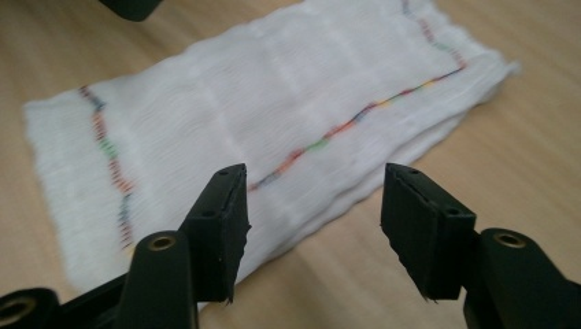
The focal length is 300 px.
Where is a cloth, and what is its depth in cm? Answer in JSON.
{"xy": [274, 103], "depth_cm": 16.9}
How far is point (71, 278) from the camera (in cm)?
12.8
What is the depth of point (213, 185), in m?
0.086
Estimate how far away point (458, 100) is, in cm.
19.7
